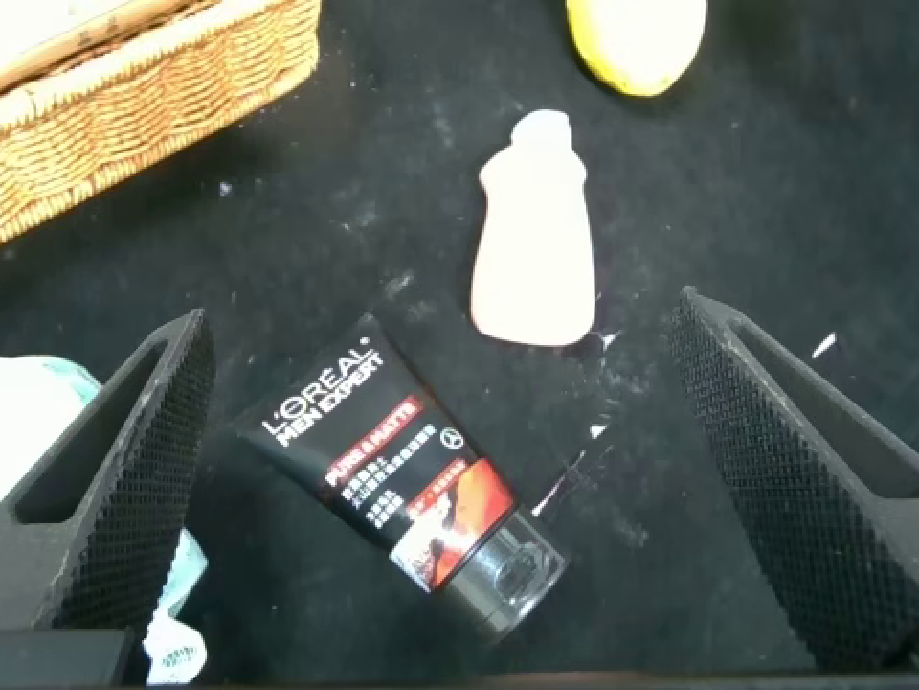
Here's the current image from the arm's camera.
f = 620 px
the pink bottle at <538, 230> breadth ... 2.0 inches.
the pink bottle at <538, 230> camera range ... 10.8 inches.
